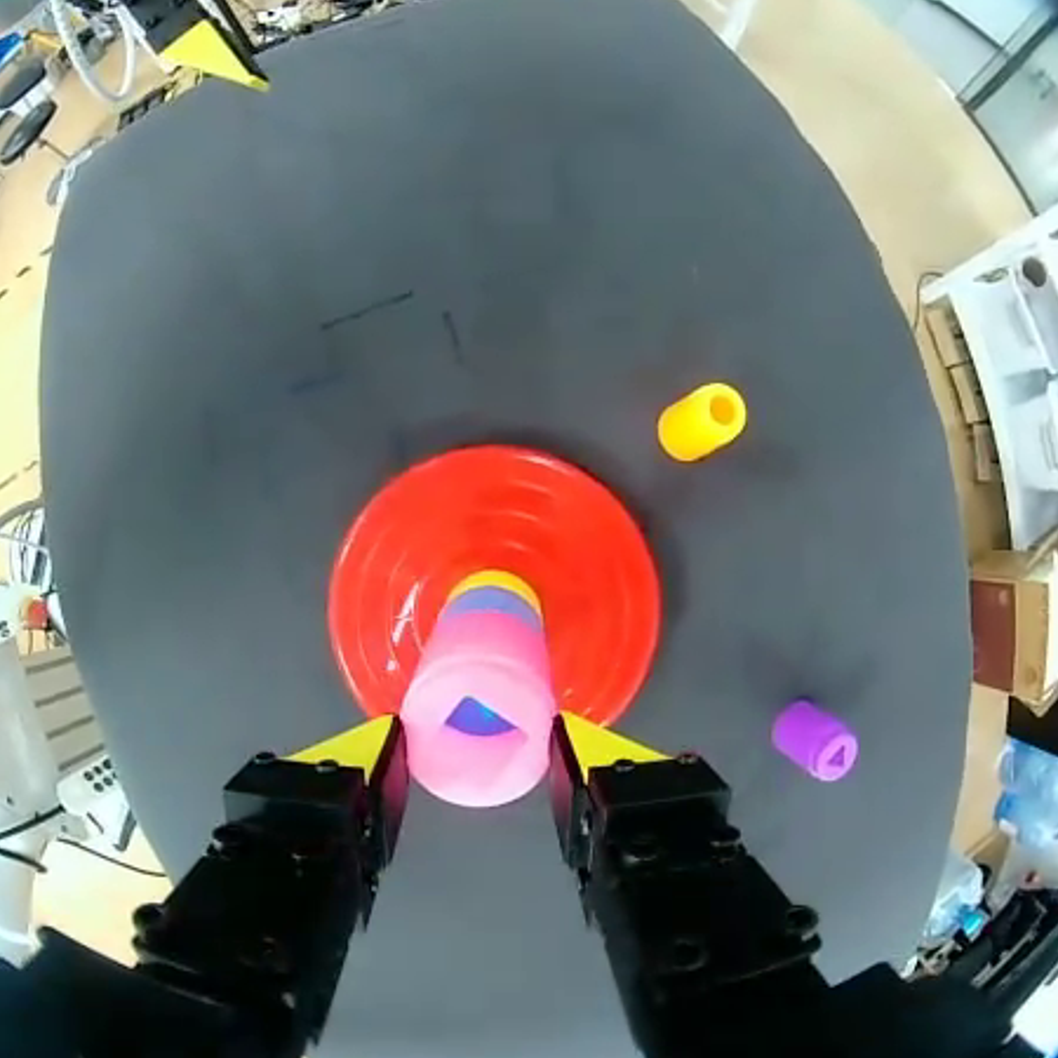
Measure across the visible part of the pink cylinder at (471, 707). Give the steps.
Real span ≈ 3.6 cm
Opposite edges: (403, 704), (556, 712)
Span in pixels = √((556 - 403)² + (712 - 704)²) = 153 px
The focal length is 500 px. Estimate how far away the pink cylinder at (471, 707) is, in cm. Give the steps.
Depth = focal length · real span / span in pixels = 500 · 3.6 / 153 = 11.8 cm
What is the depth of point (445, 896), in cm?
26.7
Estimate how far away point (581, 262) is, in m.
0.250
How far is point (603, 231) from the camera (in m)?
0.248
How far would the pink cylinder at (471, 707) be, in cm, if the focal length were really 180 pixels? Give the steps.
Depth = focal length · real span / span in pixels = 180 · 3.6 / 153 = 4.2 cm
